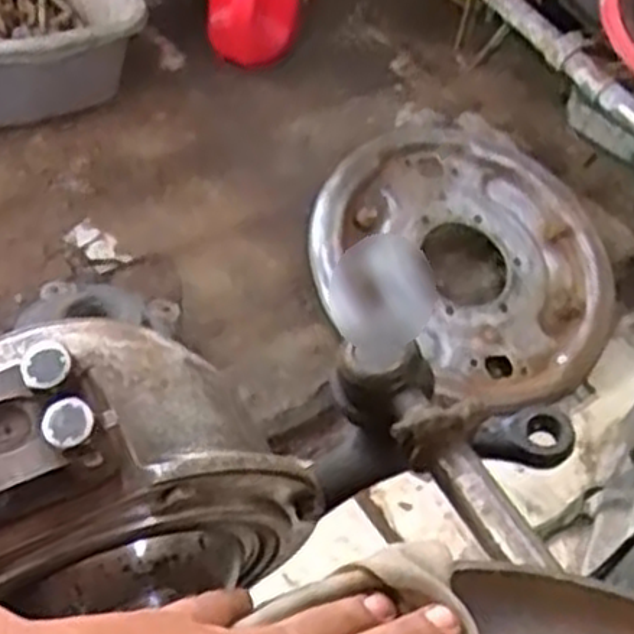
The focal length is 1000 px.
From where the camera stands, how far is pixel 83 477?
33.9cm

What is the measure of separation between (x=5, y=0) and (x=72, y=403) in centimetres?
82.3

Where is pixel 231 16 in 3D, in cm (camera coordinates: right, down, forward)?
(-9.7, -32.9, 113.0)

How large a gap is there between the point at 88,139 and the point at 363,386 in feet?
2.120

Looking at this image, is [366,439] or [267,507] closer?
[267,507]

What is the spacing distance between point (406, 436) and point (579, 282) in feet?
1.898

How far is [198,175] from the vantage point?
1.044 meters

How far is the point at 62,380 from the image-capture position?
1.121 feet

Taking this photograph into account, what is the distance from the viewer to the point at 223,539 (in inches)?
16.32

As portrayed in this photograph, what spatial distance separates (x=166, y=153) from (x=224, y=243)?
0.454 ft

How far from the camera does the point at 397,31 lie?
1.242 metres

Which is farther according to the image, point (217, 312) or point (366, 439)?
point (217, 312)

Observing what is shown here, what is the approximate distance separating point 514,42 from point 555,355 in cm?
40.5

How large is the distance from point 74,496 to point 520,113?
3.073 ft

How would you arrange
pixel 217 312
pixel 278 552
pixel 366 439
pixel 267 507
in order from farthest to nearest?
pixel 217 312, pixel 366 439, pixel 278 552, pixel 267 507

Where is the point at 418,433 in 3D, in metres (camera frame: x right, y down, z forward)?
(0.043, 0.051, 0.440)

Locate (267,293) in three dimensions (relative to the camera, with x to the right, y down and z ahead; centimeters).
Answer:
(-4.7, -2.1, 94.0)

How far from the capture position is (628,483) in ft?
2.766

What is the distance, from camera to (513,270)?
3.195 feet

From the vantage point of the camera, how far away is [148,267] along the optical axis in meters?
0.954

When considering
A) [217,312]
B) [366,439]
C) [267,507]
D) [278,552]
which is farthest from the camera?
[217,312]

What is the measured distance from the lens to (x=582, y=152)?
1.135 m
